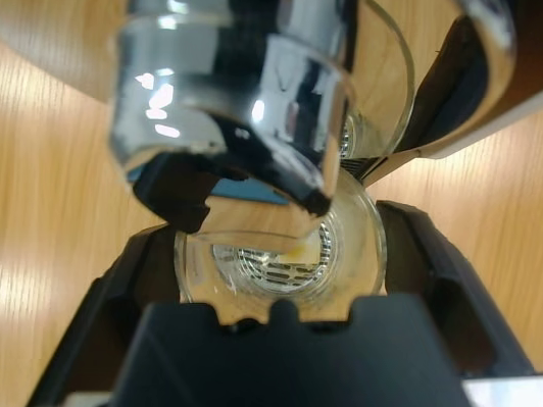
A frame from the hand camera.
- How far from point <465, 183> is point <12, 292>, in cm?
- 34.1 cm.
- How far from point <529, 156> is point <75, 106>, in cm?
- 32.0 cm.
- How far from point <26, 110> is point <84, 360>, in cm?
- 24.9 cm.
